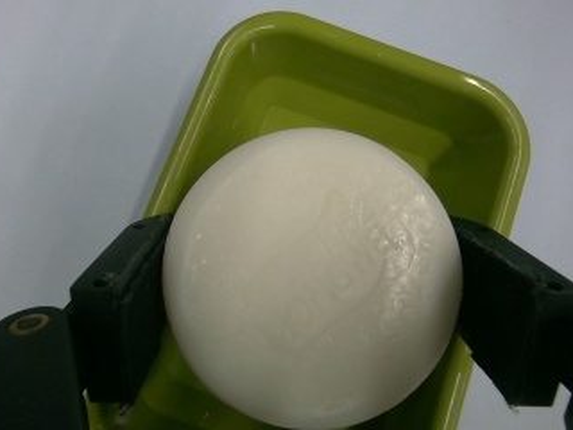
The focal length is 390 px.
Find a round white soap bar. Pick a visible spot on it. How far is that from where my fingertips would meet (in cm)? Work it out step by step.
Where the fingertips would meet: at (303, 241), depth ≈ 11.4 cm
Round white soap bar: at (310, 276), depth ≈ 7.5 cm
Ahead = object depth − fingertip depth = 7.5 − 11.4 = -3.9 cm
Right of the fingertips ≈ -0.2 cm
Down from the fingertips ≈ 0.4 cm
Total distance = √(ahead² + right² + down²) = √((-3.9)² + (-0.2)² + 0.4²) = 3.9 cm
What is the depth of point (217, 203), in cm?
7.8
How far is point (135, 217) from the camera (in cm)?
13.8
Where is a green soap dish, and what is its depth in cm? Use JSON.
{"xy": [298, 74], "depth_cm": 12.6}
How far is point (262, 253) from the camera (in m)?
0.075
